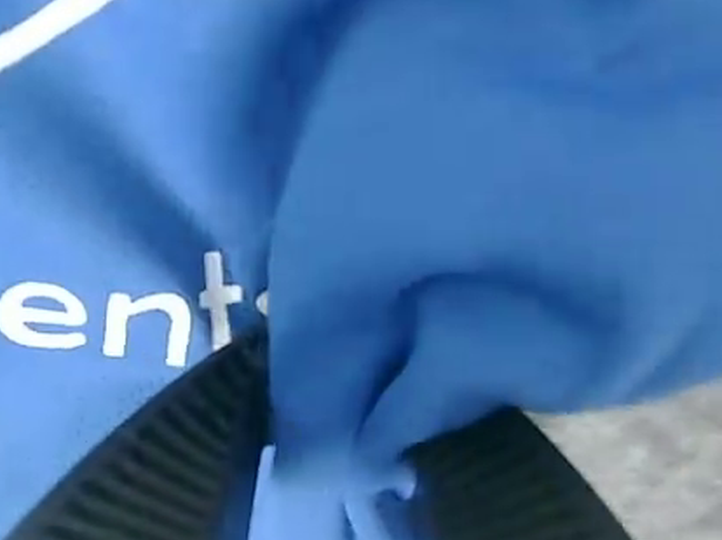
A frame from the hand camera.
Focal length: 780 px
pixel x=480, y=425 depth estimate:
4.3 inches
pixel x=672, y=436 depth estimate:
5.3 inches
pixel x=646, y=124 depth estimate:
3.9 inches
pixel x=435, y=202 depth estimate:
4.2 inches
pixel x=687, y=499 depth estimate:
5.6 inches
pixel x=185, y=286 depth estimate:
4.7 inches
